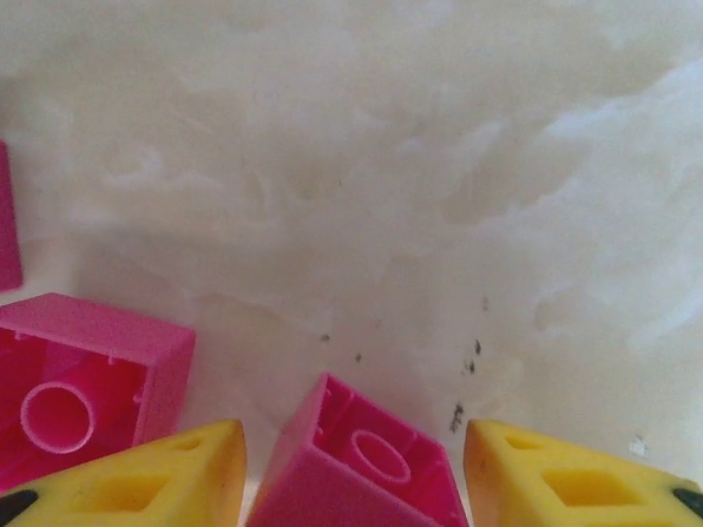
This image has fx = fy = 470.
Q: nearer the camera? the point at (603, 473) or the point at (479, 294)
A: The point at (603, 473)
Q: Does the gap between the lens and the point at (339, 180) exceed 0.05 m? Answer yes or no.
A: Yes
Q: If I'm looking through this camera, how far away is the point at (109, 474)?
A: 0.069 m
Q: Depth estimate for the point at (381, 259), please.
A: 0.097 m
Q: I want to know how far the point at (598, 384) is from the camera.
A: 0.098 m
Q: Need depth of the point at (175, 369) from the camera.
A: 0.092 m
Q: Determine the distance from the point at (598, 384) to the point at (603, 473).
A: 0.033 m
